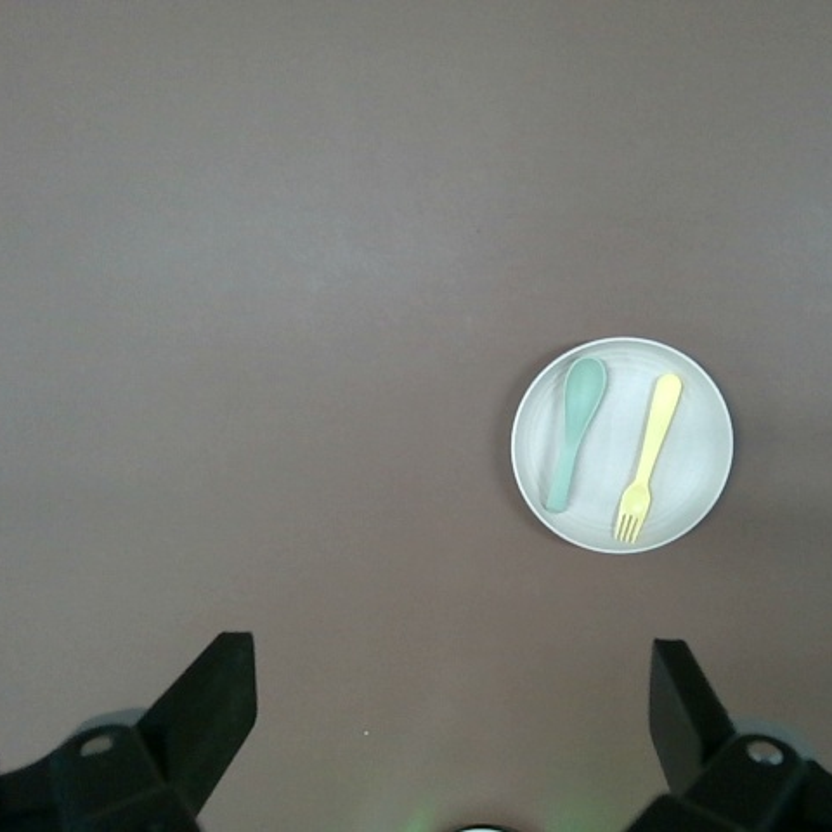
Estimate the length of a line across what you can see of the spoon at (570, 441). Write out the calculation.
Physical span ≈ 14.6 cm
Edges: (553, 512), (591, 359)
Span in the image = √((591 − 553)² + (512 − 359)²) = 158 px
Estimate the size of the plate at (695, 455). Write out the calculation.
Physical span ≈ 20.3 cm
Edges: (512, 446), (732, 446)
Span in the image = 732 − 512 = 220 px
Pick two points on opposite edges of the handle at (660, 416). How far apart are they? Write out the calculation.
Physical span ≈ 10.0 cm
Edges: (645, 481), (671, 375)
Span in the image = √((671 − 645)² + (481 − 375)²) = 109 px
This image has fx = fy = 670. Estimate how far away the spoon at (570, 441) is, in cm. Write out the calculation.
Depth = focal length × physical span / span in the image = 670 × 14.6 / 158 = 61.9 cm
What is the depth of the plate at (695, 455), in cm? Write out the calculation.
Depth = focal length × physical span / span in the image = 670 × 20.3 / 220 = 61.8 cm
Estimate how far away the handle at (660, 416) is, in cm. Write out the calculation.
Depth = focal length × physical span / span in the image = 670 × 10.0 / 109 = 61.5 cm
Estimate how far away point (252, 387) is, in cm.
63.8
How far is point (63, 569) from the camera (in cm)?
67.1
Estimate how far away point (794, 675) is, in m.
0.653
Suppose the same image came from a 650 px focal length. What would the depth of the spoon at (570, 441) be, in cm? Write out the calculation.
Depth = focal length × physical span / span in the image = 650 × 14.6 / 158 = 60.1 cm
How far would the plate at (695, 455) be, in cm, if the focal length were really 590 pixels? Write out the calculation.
Depth = focal length × physical span / span in the image = 590 × 20.3 / 220 = 54.4 cm
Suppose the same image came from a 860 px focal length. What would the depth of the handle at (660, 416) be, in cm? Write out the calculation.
Depth = focal length × physical span / span in the image = 860 × 10.0 / 109 = 78.9 cm
